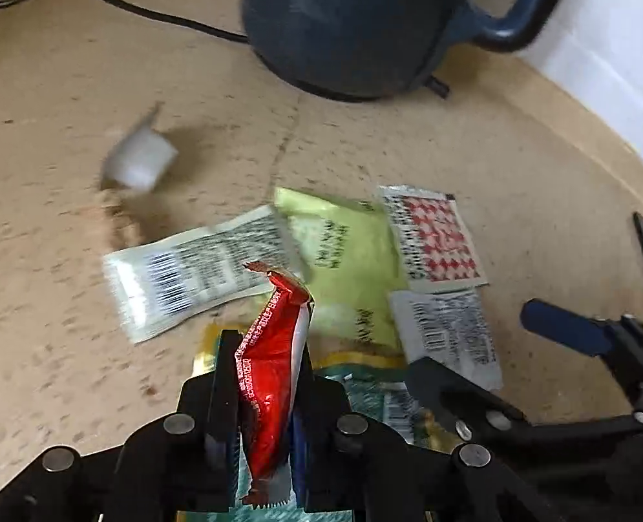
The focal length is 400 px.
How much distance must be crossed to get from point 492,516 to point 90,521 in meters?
0.069

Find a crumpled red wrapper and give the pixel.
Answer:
(275, 373)

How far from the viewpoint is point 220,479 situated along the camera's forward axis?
2.54 inches

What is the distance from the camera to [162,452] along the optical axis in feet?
0.206

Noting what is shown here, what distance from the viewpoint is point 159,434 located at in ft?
0.222

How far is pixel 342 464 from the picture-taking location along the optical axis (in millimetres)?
71

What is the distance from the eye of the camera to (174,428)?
7.0 cm

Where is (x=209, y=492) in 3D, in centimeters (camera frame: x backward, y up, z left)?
(-6.2, -4.2, 1.8)

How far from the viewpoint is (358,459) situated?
0.230 ft

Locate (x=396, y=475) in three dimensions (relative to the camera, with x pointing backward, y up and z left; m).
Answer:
(-0.062, -0.037, -0.014)

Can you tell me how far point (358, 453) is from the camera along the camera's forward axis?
7.1cm

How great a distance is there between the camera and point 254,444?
0.265 ft

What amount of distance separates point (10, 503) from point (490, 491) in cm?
8.3
